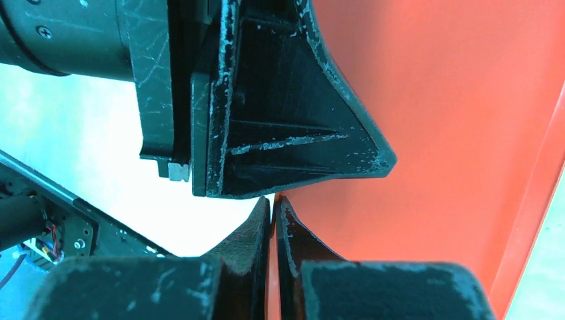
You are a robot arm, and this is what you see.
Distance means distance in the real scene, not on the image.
Distance (pixel (503,84), pixel (128,242)) - 0.420 metres
distance camera to pixel (503,84) - 0.201 metres
measured depth of pixel (236,259) - 0.072 metres
